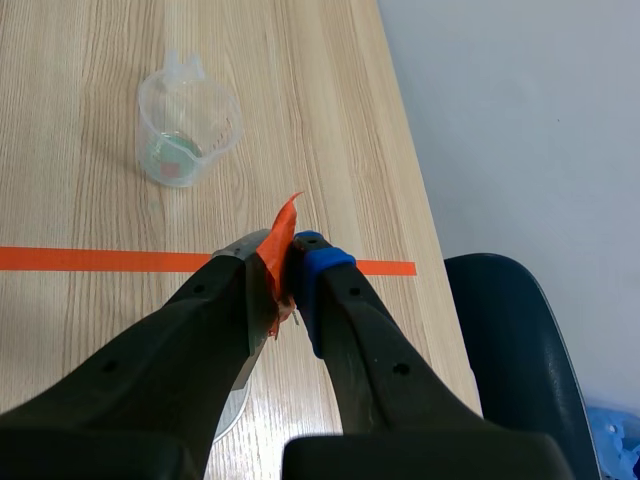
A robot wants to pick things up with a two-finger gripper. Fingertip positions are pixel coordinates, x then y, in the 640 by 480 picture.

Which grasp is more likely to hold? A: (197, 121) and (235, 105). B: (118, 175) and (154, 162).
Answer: A

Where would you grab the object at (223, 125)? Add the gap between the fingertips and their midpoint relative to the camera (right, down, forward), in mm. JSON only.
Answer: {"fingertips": [[115, 133], [162, 118]], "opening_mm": 47, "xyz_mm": [-172, -103, 358]}

